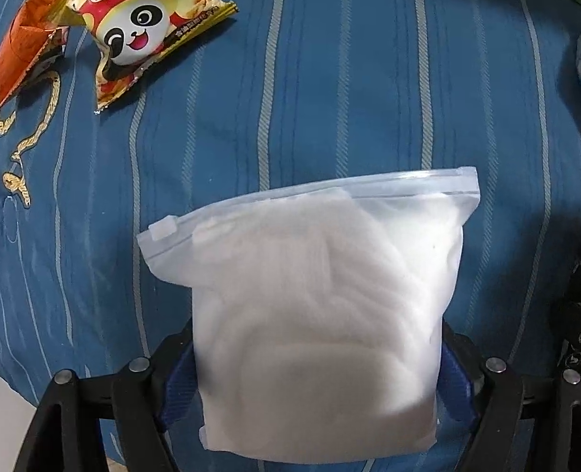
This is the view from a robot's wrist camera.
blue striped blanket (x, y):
337,67
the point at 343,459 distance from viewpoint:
3 inches
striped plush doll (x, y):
striped plush doll not found
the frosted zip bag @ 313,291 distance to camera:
3 inches
